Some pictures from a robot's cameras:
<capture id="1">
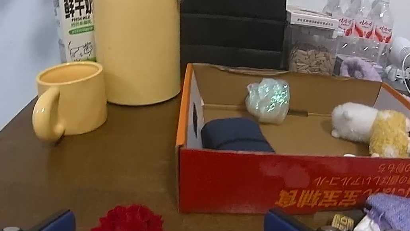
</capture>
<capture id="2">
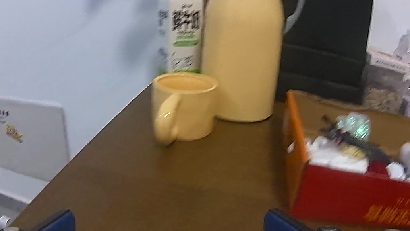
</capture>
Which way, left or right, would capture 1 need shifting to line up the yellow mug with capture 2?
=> right
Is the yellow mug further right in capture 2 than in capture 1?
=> yes
